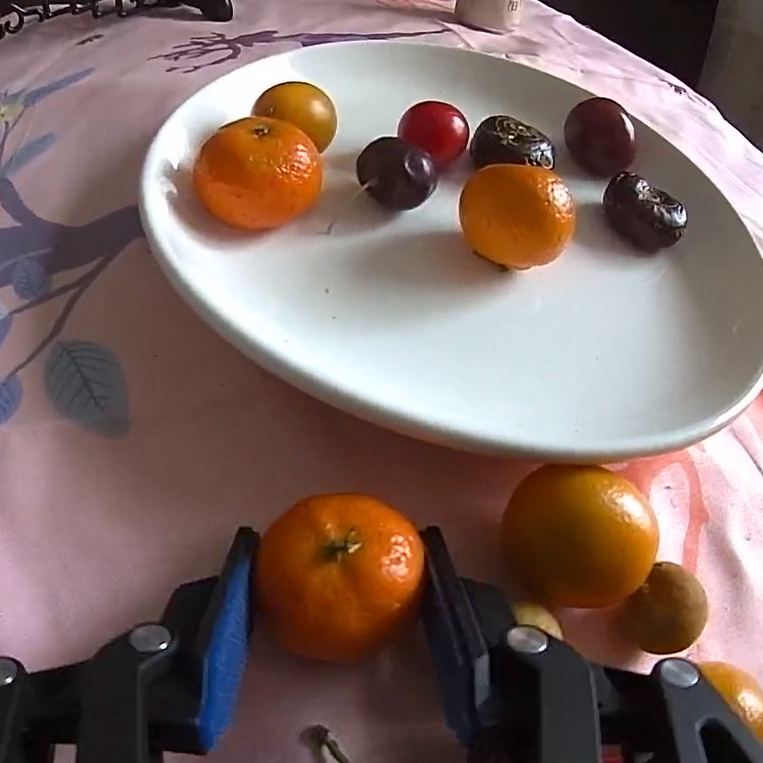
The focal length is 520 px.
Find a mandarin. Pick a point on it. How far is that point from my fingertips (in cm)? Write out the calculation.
Where the fingertips would meet: at (334, 544), depth ≈ 13.1 cm
Mandarin: at (340, 575), depth ≈ 9.9 cm
Forward = object depth - fingertip depth = 9.9 - 13.1 = -3.2 cm
Right of the fingertips ≈ 0.1 cm
Down from the fingertips ≈ -0.2 cm
Total distance = √(forward² + right² + down²) = √((-3.2)² + 0.1² + (-0.2)²) = 3.2 cm
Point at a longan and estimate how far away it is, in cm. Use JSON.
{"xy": [664, 607], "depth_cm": 10.2}
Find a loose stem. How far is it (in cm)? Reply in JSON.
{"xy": [340, 756], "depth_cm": 9.9}
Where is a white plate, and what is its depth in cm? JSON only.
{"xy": [505, 379], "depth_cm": 15.0}
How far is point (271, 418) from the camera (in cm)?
14.6
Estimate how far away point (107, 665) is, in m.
0.07
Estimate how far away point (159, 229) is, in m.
0.14
